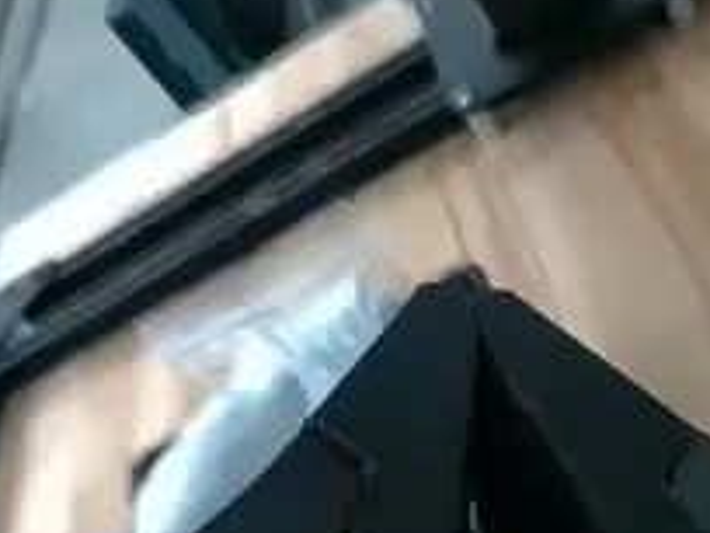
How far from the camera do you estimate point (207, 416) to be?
33.6 centimetres

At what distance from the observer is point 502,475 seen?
8.6 centimetres

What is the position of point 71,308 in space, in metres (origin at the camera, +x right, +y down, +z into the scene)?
(-0.158, 0.022, 0.633)

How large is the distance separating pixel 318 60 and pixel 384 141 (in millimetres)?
141

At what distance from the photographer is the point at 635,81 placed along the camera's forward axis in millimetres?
509

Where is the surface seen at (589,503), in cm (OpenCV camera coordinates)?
(1.3, 1.3, 6.6)

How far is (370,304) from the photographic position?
36.8 centimetres

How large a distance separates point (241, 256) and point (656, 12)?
24.5 centimetres

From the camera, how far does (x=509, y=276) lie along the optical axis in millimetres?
472

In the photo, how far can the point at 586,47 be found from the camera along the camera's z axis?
52.5 centimetres

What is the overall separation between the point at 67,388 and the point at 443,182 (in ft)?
0.762

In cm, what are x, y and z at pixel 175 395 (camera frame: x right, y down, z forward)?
(-8.6, 6.1, 55.0)

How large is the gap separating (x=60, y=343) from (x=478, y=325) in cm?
55.9

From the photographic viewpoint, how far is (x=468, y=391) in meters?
0.083

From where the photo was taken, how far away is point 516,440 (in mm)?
80

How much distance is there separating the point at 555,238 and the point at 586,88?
0.094 m

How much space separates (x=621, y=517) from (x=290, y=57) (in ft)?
2.218

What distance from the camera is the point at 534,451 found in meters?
0.076
